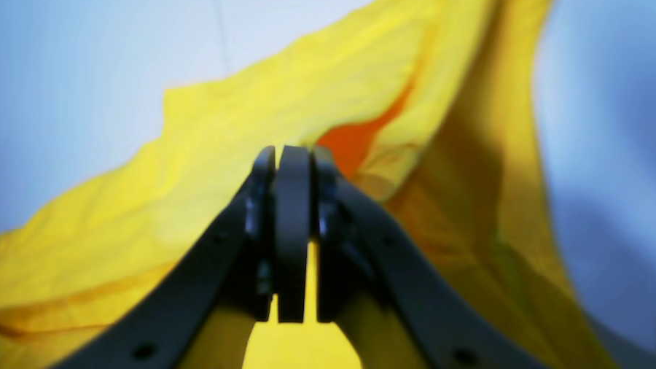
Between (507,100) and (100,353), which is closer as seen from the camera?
(100,353)

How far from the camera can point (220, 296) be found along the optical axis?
68 millimetres

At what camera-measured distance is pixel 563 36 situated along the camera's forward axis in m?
0.188

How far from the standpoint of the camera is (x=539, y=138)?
0.191 m

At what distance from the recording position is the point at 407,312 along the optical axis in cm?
6.5

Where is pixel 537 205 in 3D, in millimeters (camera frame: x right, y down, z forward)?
(96, 10, 190)

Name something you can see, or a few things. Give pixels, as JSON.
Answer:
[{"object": "shirt", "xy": [272, 94]}]

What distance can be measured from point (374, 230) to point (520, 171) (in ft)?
0.443

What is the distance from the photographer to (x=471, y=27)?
199mm

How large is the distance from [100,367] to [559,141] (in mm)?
197

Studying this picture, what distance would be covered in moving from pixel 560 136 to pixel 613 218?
0.041 meters

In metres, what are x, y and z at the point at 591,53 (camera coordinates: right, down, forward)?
(0.113, -0.056, 0.183)

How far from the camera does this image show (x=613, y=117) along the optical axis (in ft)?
0.585

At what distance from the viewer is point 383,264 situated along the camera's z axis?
76mm

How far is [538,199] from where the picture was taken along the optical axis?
19.0 cm

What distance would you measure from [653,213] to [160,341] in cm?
19.6
